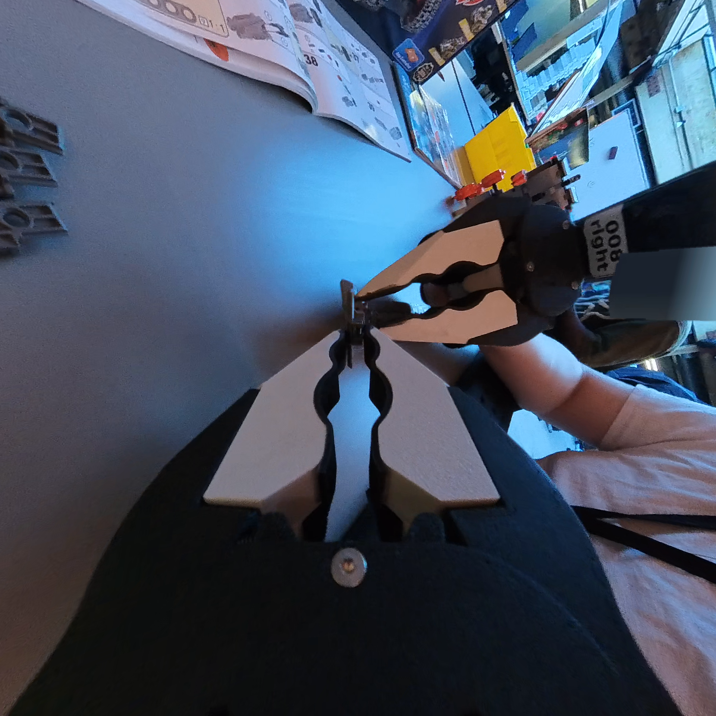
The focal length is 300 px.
(1) I'm checking: the point at 211,515 further than 5.5 inches from the camera? Yes or no?
Solution: no
(2) Calculate the distance from the point at 401,424 to the point at 433,116. [inches] Digits only.
Solution: 23.9
(3) Depth reading at the point at 42,552, in inches? Digits only.
Solution: 3.4
